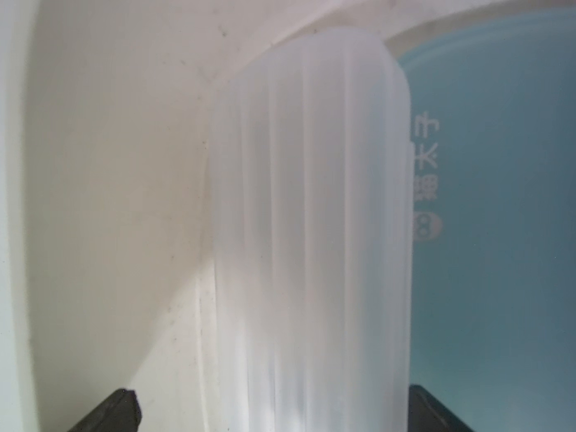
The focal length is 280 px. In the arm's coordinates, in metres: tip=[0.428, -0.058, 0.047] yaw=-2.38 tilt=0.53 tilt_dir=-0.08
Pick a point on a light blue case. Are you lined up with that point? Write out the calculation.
Light blue case: pixel (542, 93)
Going straight down, the gripper lands at: (297, 357)
Error right in the image: about 0.078 m
Error up in the image: about 0.094 m
Image right, in the arm's axes = (cos(yaw), sin(yaw)) = (cos(-2.38), sin(-2.38)) = (-0.724, -0.690)
Image up, in the arm's axes = (-sin(yaw), cos(yaw)) = (0.690, -0.724)
Move = error right * image right + error up * image up = 0.078 * (-0.724, -0.690) + 0.094 * (0.690, -0.724) = (0.008, -0.122) m
Goal = tip + move = (0.428, -0.058) + (0.008, -0.122) = (0.436, -0.180) m
Length of the move = sqrt(0.008^2 + (-0.122)^2) = 0.122 m
Lined up (within 0.02 m)? 0.122 >= 0.02, so no
